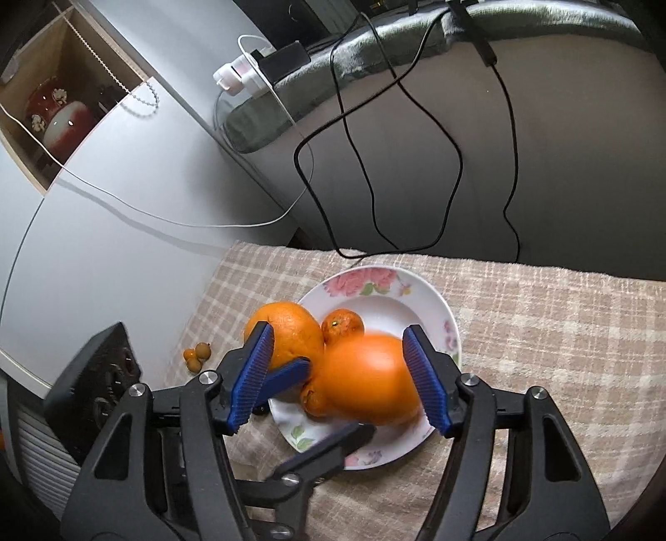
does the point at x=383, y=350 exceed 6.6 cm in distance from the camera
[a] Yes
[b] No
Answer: a
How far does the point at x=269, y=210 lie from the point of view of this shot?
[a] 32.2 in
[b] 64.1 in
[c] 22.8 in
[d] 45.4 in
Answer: c
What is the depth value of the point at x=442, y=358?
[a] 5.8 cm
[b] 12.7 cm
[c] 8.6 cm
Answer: c
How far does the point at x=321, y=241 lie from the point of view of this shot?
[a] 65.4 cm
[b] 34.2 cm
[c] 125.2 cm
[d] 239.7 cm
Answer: a
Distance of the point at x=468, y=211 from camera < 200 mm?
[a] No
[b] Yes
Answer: a
